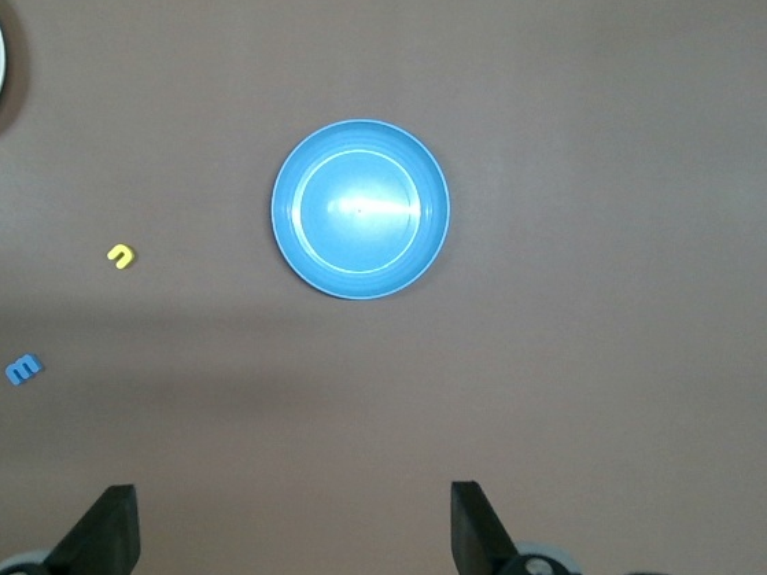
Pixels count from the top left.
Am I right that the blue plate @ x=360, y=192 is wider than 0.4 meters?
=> No.
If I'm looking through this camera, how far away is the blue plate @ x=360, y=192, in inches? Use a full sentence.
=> The blue plate @ x=360, y=192 appears at a camera distance of 23.7 inches.
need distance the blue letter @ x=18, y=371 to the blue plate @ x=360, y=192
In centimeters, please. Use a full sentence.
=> The actual distance between the blue letter @ x=18, y=371 and the blue plate @ x=360, y=192 is close to 44.7 centimeters.
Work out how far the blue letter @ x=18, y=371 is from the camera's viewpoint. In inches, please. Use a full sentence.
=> From where the picture was taken, the blue letter @ x=18, y=371 is about 24.2 inches away.
